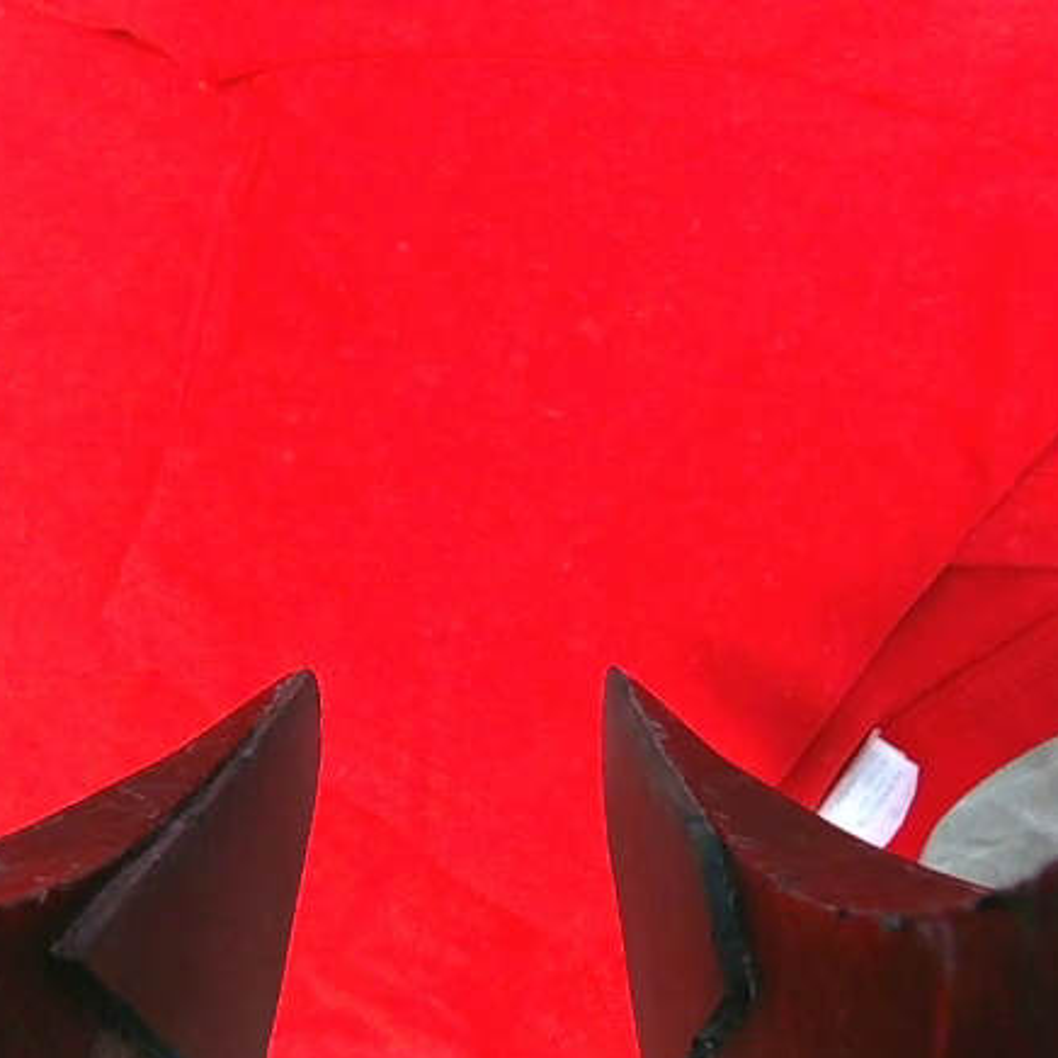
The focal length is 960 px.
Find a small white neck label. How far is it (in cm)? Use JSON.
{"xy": [872, 794], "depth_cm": 22.2}
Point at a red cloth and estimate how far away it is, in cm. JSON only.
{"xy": [457, 357], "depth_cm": 21.8}
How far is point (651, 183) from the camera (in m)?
0.201
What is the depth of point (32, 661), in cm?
26.1
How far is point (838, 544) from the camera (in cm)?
21.6
